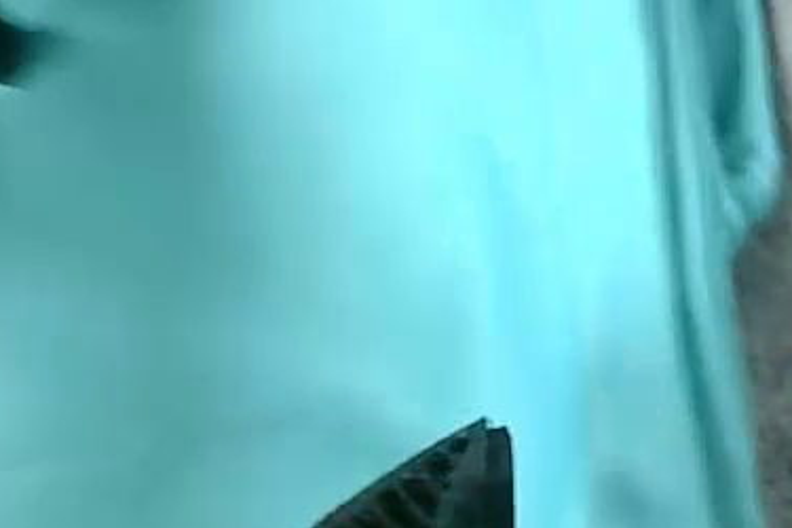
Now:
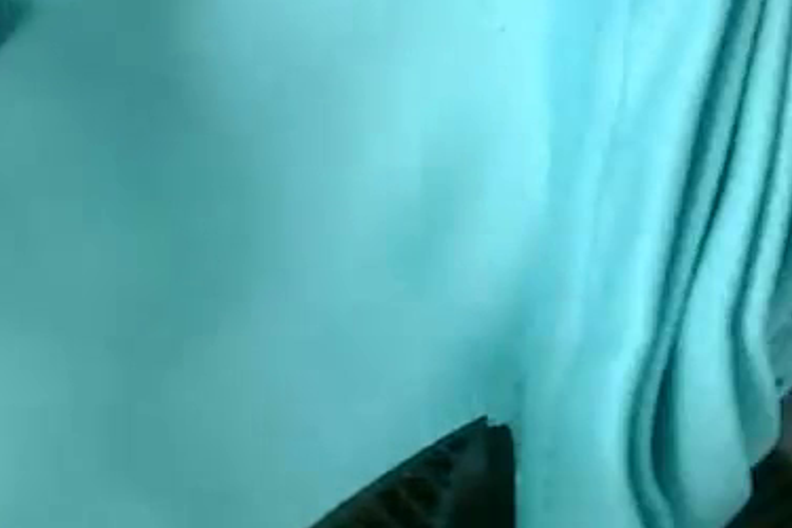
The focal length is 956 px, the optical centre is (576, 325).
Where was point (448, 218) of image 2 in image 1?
[403, 240]
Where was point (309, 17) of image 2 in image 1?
[306, 83]
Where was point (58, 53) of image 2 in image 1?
[102, 96]
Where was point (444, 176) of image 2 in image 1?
[402, 208]
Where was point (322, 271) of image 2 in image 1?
[300, 277]
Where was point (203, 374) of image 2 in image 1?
[196, 355]
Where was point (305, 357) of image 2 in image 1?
[280, 344]
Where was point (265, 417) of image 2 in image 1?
[243, 391]
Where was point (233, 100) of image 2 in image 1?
[241, 141]
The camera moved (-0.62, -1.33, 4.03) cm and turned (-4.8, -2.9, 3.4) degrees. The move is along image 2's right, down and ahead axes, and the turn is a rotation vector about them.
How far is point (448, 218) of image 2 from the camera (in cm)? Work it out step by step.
In image 1: (403, 240)
Lens distortion: small
With the camera's turn undone = (403, 240) rotated by (4.8, 2.9, -3.4) degrees = (444, 169)
Disparity in y = 169 - 218 = -49 px
Pixels from centre = 169 - 325 = -156 px
Depth = (focal length * move down - pixels from centre * move ahead) / disparity = (956 * (-1.33) - (-156) * 4.03) / (-49) = (-1271.48 - (-628.68)) / (-49) = -642.8 / (-49) = 13.1 cm
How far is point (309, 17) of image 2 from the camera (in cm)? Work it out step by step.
In image 1: (306, 83)
Lens distortion: small
With the camera's turn undone = (306, 83) rotated by (4.8, 2.9, -3.4) degrees = (335, 15)
Disparity in x = 335 - 309 = 26 px
Pixels from centre = 335 - 576 = -241 px
Depth = (focal length * move right - pixels from centre * move ahead) / disparity = (956 * (-0.62) - (-241) * 4.03) / 26 = (-592.72 - (-971.23)) / 26 = 378.51 / 26 = 14.6 cm
